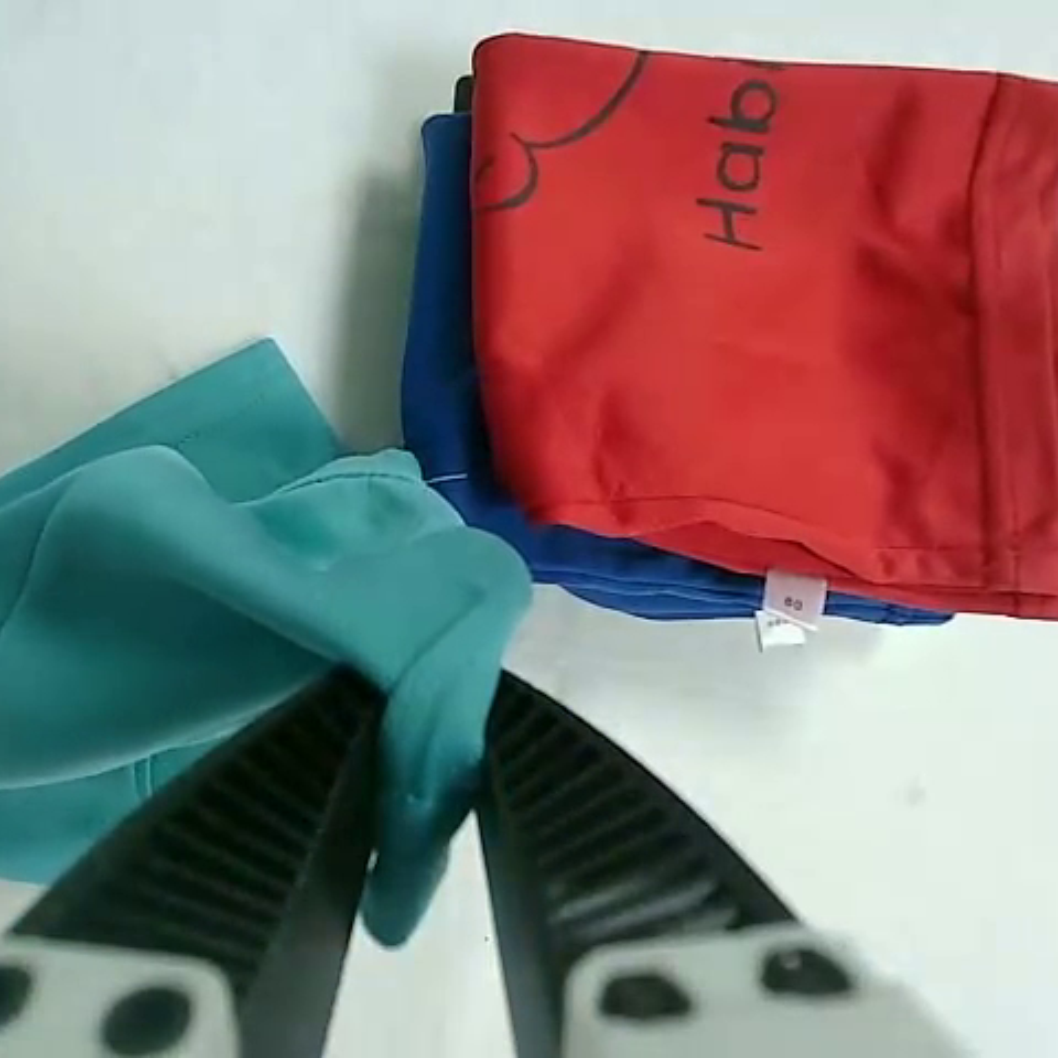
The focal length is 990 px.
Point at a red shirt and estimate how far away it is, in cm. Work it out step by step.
Location: (776, 311)
Opposite edges: (761, 570), (802, 65)
Span in the image = √((802 - 761)² + (570 - 65)²) = 507 px
Physical span ≈ 13.7 cm
Depth = focal length × physical span / span in the image = 990 × 13.7 / 507 = 26.8 cm
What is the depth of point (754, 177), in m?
0.268
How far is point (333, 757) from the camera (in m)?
0.112
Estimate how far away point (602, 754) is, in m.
0.111
